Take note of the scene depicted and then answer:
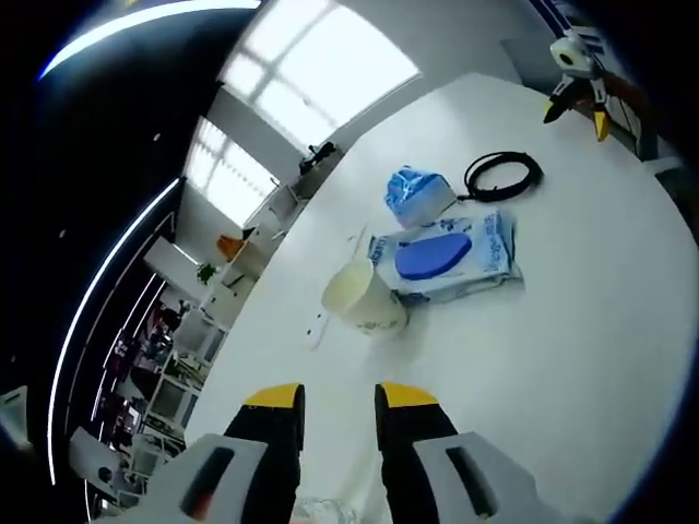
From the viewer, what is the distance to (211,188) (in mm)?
3584

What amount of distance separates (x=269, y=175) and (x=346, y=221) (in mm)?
2997

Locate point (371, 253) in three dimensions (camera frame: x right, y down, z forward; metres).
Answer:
(0.041, -0.036, 0.367)

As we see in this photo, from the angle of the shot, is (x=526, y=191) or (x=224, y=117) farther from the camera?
(x=224, y=117)

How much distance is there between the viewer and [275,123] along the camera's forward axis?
2373mm

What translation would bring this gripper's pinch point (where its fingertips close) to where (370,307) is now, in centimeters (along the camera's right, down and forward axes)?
(2.7, -2.0, 10.3)

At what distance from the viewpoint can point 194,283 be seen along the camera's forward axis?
435.9 centimetres

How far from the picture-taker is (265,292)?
2.476ft

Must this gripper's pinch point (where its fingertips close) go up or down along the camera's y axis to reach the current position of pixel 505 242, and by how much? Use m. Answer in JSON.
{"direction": "up", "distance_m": 0.087}

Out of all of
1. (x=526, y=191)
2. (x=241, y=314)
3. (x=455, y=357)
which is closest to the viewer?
(x=455, y=357)

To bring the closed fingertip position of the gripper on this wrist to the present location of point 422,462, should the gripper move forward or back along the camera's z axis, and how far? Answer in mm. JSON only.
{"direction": "back", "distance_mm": 75}

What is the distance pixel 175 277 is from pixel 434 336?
5423mm

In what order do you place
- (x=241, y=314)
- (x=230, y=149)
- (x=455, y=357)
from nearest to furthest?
1. (x=455, y=357)
2. (x=241, y=314)
3. (x=230, y=149)

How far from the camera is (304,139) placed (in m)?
2.488

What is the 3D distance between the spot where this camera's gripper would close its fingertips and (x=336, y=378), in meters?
0.185

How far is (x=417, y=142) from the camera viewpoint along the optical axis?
643 mm

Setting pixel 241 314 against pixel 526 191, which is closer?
pixel 526 191

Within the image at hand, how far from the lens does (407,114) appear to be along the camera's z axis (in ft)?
3.633

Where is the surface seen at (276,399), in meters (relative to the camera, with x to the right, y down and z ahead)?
(-0.031, 0.055, 0.091)

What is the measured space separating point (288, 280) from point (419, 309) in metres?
0.464

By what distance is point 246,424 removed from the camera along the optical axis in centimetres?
7.0

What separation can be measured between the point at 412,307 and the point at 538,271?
0.517 feet

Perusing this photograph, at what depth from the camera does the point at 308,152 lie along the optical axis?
2.606 meters

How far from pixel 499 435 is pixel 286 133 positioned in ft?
10.351

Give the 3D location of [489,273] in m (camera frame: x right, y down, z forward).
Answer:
(0.140, -0.003, 0.195)

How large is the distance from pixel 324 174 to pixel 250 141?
140.2 centimetres
